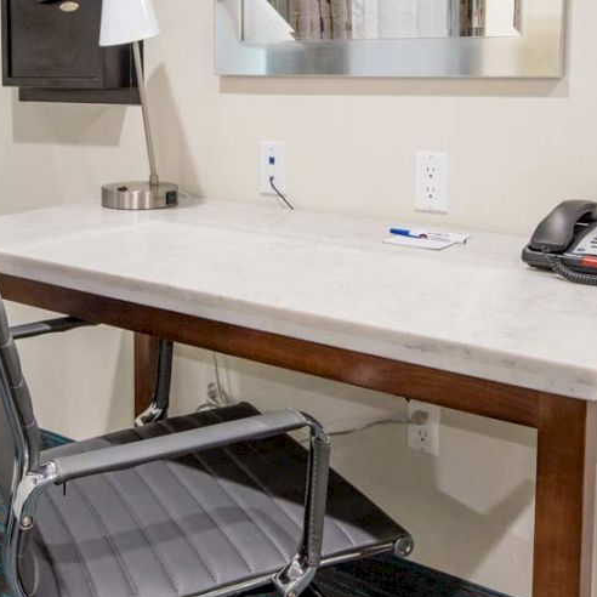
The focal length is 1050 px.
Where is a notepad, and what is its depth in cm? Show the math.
Location: (426, 240)
Edges: (382, 243), (470, 238)
Apparent size = √((470 - 382)² + (243 - 238)²) = 88 px
Real size ≈ 14.7 cm
Distance from the camera = focal length × real size / apparent size = 1050 × 14.7 / 88 = 175.4 cm
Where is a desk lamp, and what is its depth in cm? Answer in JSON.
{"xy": [132, 28], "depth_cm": 200.2}
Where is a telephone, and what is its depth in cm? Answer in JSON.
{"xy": [596, 245], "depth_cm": 154.0}
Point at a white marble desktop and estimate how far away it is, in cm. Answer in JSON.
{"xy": [348, 288], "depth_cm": 150.2}
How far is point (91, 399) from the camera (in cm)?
253.2
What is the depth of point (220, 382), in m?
2.267
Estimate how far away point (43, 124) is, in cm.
255.6
